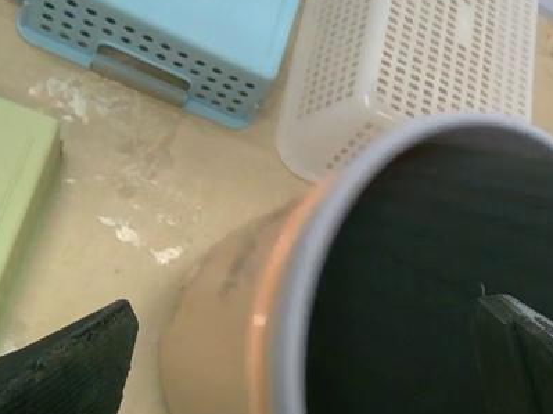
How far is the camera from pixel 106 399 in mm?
131

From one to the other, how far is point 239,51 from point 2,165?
0.636 feet

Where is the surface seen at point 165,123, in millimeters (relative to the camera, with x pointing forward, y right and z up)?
(537, -95, 73)

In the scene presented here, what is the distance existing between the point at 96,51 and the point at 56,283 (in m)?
0.191

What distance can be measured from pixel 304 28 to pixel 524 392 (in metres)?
0.552

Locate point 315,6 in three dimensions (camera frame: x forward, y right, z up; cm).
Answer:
(62.5, 4.2, 21.1)

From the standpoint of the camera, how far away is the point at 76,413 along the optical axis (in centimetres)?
11.7

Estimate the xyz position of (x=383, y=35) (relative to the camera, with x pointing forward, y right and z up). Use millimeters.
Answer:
(525, 96, 154)

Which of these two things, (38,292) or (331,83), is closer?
(38,292)

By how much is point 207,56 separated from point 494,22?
0.999ft

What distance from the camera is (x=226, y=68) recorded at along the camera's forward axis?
491 millimetres

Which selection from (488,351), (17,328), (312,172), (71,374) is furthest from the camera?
(312,172)

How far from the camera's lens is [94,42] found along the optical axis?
1.639 ft

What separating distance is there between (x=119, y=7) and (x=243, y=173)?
0.574 ft

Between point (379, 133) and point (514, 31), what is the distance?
0.213 m

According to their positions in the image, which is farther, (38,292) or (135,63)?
(135,63)

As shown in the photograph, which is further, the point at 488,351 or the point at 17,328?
the point at 17,328

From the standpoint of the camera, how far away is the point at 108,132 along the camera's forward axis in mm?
516

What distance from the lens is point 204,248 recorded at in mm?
523

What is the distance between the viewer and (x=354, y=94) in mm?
509

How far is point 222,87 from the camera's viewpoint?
517mm

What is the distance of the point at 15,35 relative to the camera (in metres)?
0.507

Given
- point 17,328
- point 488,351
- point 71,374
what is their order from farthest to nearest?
point 17,328 > point 488,351 > point 71,374
